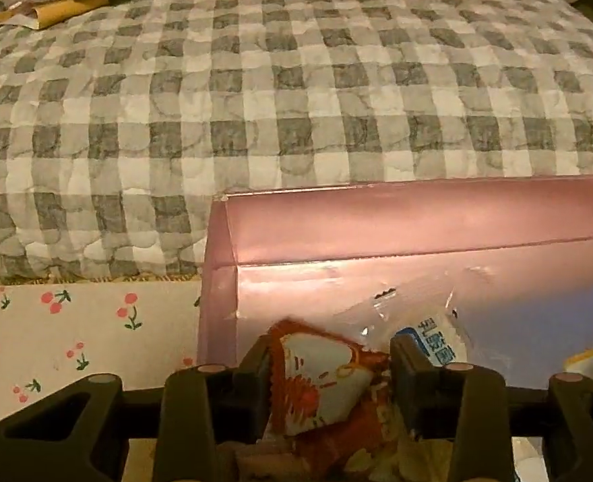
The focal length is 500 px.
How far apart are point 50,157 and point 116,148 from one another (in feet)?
0.113

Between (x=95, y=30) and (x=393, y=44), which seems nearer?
(x=393, y=44)

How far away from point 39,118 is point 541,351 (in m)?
0.266

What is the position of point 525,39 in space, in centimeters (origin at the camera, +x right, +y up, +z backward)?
(13.7, 12.2, -26.3)

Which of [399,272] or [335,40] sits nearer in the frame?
[399,272]

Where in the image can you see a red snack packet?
[319,394]

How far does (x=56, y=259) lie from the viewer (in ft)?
0.769

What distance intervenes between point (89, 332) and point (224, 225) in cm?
8.3

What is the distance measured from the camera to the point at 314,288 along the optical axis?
0.231 m

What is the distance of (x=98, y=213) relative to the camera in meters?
0.228

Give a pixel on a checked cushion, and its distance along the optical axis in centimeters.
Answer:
[268, 94], 23.5 centimeters

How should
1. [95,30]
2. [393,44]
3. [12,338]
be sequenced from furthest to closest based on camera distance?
[95,30] > [393,44] > [12,338]

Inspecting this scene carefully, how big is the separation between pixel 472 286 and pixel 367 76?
11.5 cm

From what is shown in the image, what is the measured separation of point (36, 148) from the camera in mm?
223

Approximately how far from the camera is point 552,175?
0.719ft

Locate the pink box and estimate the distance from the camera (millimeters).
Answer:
(471, 209), 228 millimeters

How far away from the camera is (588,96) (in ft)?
0.775

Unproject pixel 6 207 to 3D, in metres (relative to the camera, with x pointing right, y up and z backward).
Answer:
(-0.145, 0.016, -0.219)

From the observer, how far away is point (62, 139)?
224 millimetres

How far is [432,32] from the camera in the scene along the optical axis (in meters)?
0.264
